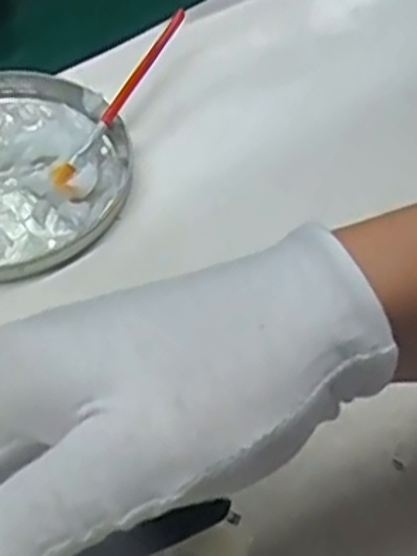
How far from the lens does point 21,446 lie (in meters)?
0.214

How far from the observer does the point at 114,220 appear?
1.321 feet

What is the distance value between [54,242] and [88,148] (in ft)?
0.163

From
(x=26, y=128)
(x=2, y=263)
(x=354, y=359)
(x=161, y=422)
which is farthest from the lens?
(x=26, y=128)

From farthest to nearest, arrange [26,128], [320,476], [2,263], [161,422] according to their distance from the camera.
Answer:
[26,128] → [2,263] → [320,476] → [161,422]

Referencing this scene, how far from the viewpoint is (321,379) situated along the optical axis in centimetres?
20.9

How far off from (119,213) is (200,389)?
0.738 ft

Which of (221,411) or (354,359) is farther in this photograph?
(354,359)

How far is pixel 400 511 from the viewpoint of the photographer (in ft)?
1.039

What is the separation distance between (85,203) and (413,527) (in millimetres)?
211

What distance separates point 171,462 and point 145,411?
0.042 ft

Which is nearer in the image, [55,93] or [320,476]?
[320,476]

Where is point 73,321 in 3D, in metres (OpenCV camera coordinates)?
(-0.034, 0.011, 0.214)

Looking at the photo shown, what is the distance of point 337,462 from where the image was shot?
0.327m

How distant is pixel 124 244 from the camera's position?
400 millimetres

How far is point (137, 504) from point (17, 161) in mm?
273

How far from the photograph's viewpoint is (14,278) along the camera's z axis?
386mm

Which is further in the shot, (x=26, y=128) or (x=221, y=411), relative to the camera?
(x=26, y=128)

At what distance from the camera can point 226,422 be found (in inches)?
7.61

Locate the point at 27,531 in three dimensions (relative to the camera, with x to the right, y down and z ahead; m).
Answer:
(-0.041, 0.058, 0.195)

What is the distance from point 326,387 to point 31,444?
0.075 m

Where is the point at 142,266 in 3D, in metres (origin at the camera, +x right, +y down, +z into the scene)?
(-0.031, -0.005, 0.401)

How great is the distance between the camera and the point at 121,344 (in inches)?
8.00
